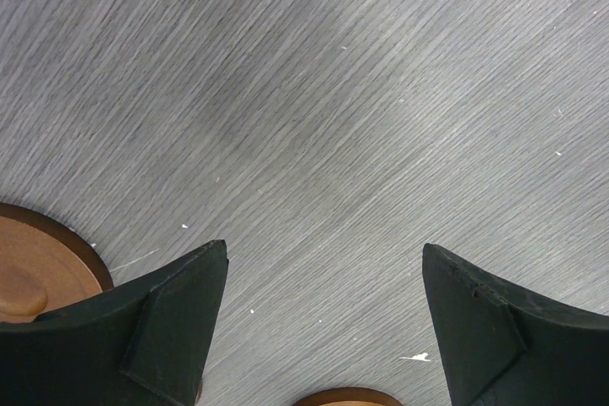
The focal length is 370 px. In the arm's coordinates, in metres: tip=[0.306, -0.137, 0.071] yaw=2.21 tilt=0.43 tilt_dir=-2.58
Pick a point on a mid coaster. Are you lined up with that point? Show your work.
Mid coaster: pixel (39, 271)
Where the gripper would land: (321, 193)
Error right in the picture ~ -0.163 m
Error up in the picture ~ -0.041 m
Picture right, in the arm's axes = (cos(yaw), sin(yaw)) = (cos(2.21), sin(2.21)) = (-0.597, 0.803)
Picture up, in the arm's axes = (-sin(yaw), cos(yaw)) = (-0.803, -0.597)
Move = error right * picture right + error up * picture up = -0.163 * (-0.597, 0.803) + (-0.041) * (-0.803, -0.597) = (0.130, -0.106) m
New position = tip + move = (0.306, -0.137) + (0.130, -0.106) = (0.436, -0.243) m
Length of the move = sqrt(0.130**2 + (-0.106)**2) = 0.168 m
Lined up (within 0.02 m)? 0.168 >= 0.02, so no
